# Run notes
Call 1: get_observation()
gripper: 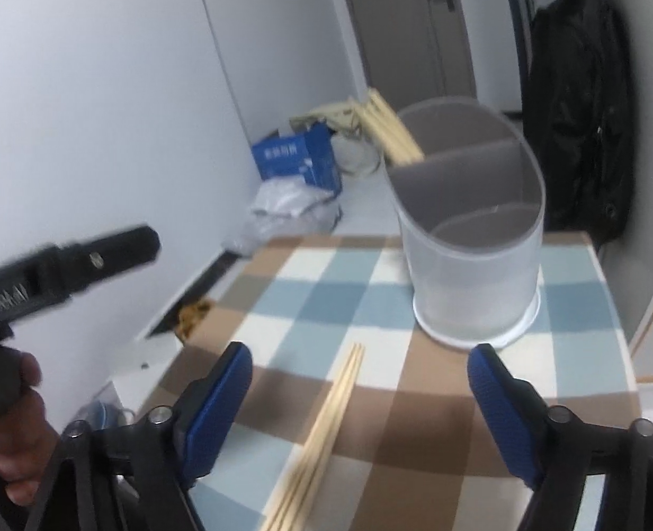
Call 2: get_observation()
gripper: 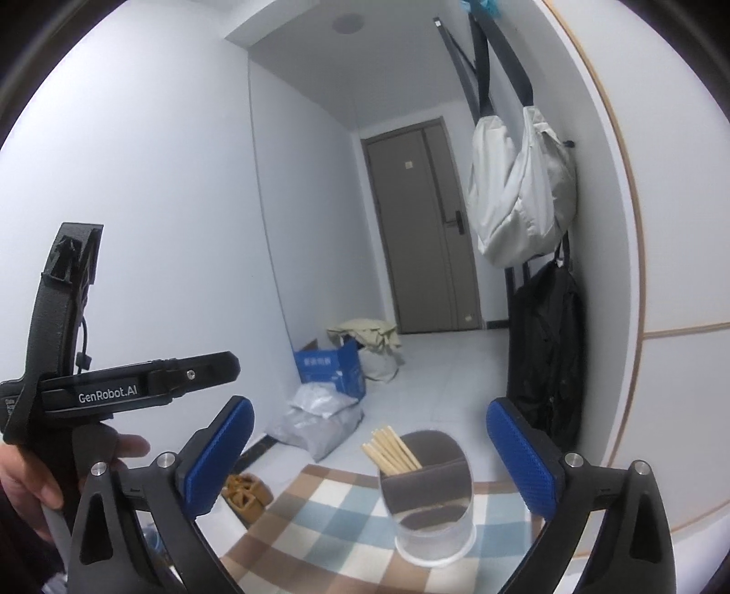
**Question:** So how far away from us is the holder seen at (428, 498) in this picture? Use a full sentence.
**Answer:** Relative to the camera, the holder seen at (428, 498) sits at a depth of 297 millimeters.

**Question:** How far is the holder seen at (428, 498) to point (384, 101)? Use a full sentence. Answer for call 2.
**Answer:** In the real scene, the holder seen at (428, 498) and point (384, 101) are separated by 3090 millimeters, point to point.

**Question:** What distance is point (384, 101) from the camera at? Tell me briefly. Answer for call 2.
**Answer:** The z-distance from the camera to point (384, 101) is 2233 millimeters.

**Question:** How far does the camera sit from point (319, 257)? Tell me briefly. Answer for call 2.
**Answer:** Point (319, 257) is at a depth of 1895 millimeters.

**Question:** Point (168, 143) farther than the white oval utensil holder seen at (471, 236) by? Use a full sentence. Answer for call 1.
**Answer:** Relative to the white oval utensil holder seen at (471, 236), point (168, 143) is further back by 837 millimeters.

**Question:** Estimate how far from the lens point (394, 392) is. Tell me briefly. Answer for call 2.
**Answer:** Point (394, 392) is at a depth of 1670 millimeters.

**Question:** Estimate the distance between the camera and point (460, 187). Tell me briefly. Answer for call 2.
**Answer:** The scene depth at point (460, 187) is 2245 millimeters.

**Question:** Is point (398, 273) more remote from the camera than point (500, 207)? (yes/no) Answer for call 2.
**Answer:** Yes.

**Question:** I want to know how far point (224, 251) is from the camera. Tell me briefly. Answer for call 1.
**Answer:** Point (224, 251) has a depth from the camera of 1310 millimeters.

